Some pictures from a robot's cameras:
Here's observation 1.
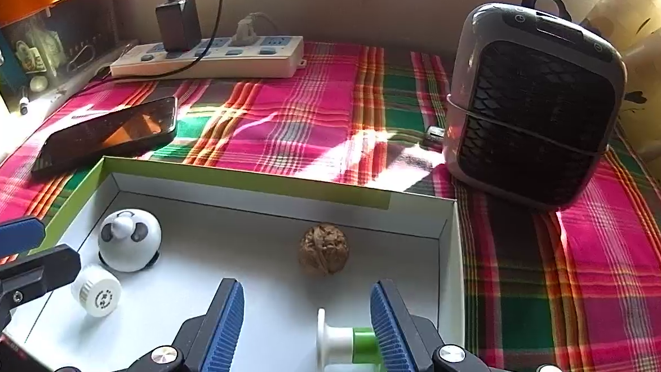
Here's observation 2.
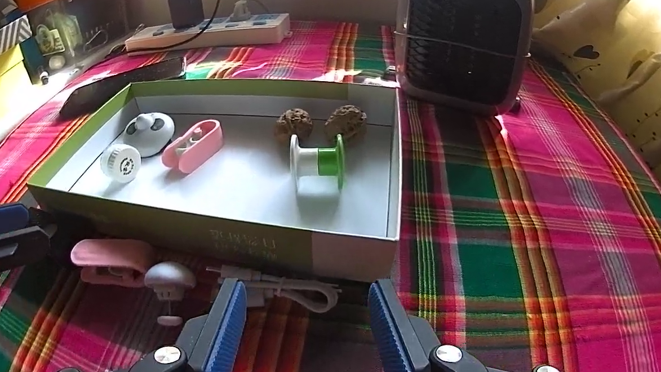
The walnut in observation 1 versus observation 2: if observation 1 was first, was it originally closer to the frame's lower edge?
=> Yes.
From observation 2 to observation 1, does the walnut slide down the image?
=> Yes.
